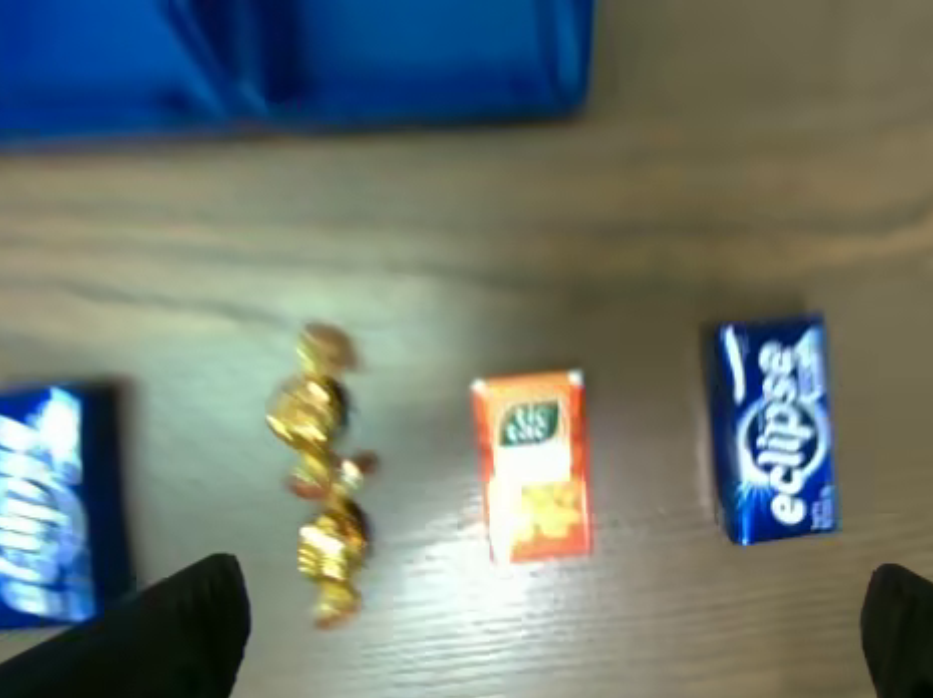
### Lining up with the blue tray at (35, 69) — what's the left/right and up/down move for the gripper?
166 millimetres left, then 67 millimetres up

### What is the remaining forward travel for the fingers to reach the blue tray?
139 millimetres

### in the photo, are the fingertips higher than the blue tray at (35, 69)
no

